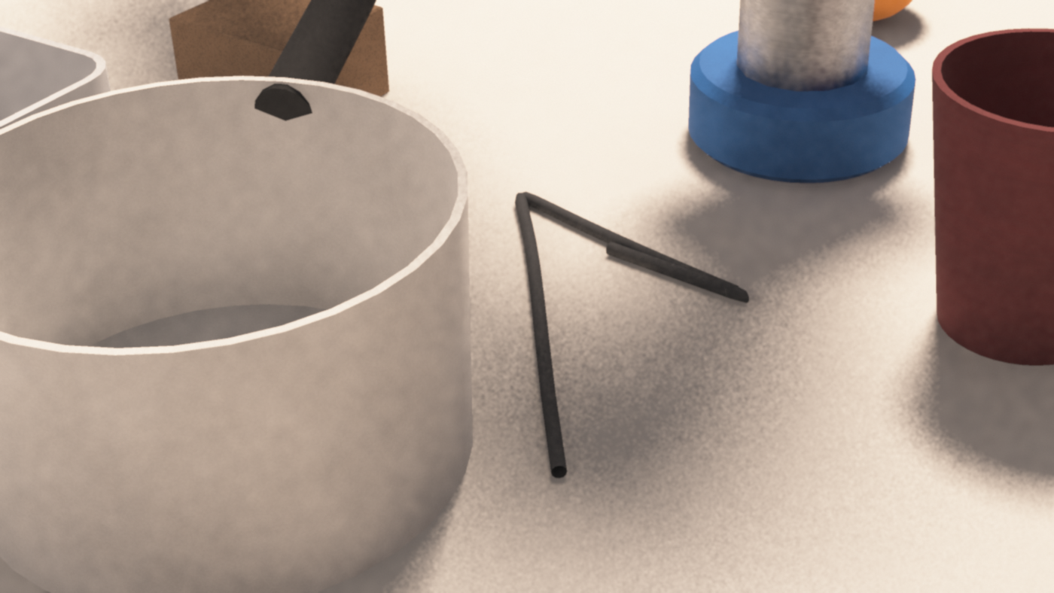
Operator: So how far away from us is point (22, 430) in this picture? Report lengths in centimetres. Round it. Digits only.
Robot: 44
Operator: How far away does point (46, 318) sit from the point where this was shot? Report lengths in centimetres. Round it. Digits only.
Robot: 56
Operator: Check: point (204, 156) nearer than 41 centimeters to camera? Reply YES or NO.
Robot: NO.
